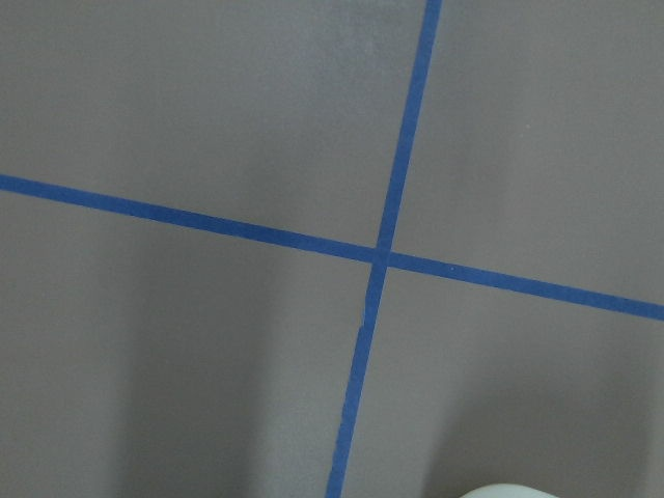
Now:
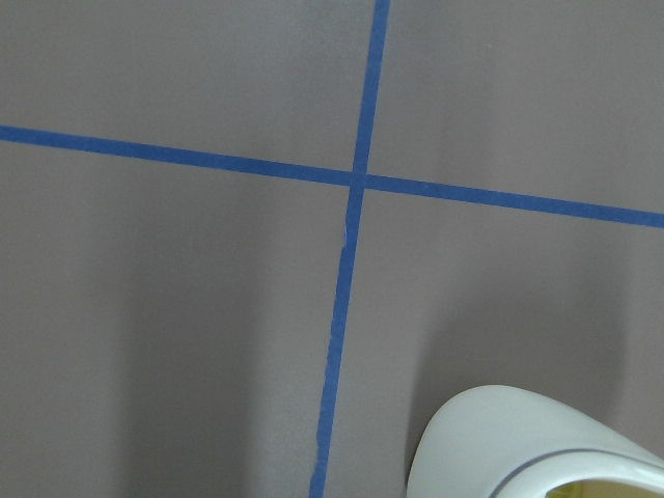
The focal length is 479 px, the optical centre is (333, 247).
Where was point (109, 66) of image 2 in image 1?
[130, 123]
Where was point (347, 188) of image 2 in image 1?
[369, 264]
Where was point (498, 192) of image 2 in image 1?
[527, 279]
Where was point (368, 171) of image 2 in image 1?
[393, 249]
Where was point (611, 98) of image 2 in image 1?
[651, 188]
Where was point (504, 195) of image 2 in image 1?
[533, 283]
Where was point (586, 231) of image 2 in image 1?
[617, 326]
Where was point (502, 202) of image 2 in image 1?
[531, 290]
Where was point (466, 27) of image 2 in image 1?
[504, 105]
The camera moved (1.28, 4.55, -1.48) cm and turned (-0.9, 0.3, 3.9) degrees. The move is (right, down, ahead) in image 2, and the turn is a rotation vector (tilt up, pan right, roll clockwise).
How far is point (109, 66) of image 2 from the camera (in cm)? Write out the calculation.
Same point in image 1: (130, 123)
Lens distortion: small
With the camera's turn undone = (130, 123) rotated by (0.9, -0.3, -3.9) degrees = (118, 129)
Disparity in y = 129 - 66 = 63 px
Pixels from centre = 129 - 247 = -118 px
Depth = (focal length · move down - pixels from centre · move ahead) / disparity = (479 · 4.55 - (-118) · (-1.48)) / 63 = (2179.45 - 174.64) / 63 = 2004.81 / 63 = 31.8 cm
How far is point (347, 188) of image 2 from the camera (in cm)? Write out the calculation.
Same point in image 1: (369, 264)
Lens distortion: small
With the camera's turn undone = (369, 264) rotated by (0.9, -0.3, -3.9) degrees = (367, 254)
Disparity in y = 254 - 188 = 66 px
Pixels from centre = 254 - 247 = 7 px
Depth = (focal length · move down - pixels from centre · move ahead) / disparity = (479 · 4.55 - 7 · (-1.48)) / 66 = (2179.45 - (-10.36)) / 66 = 2189.81 / 66 = 33.2 cm
